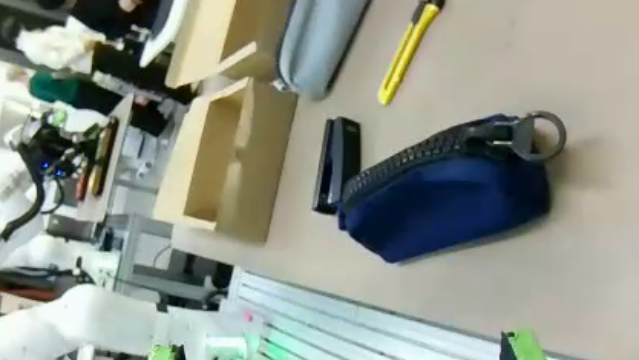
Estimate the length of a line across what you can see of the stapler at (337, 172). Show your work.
Actual size ≈ 11.8 cm
Opposite edges: (331, 213), (347, 118)
Size in pixels = √((347 - 331)² + (213 - 118)²) = 96 px
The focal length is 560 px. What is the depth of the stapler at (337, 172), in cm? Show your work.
Depth = focal length · actual size / size in pixels = 560 · 11.8 / 96 = 68.8 cm
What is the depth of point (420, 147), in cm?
42.9
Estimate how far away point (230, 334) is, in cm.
112.5
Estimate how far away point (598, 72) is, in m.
0.395
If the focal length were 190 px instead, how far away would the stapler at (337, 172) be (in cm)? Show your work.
Depth = focal length · actual size / size in pixels = 190 · 11.8 / 96 = 23.4 cm
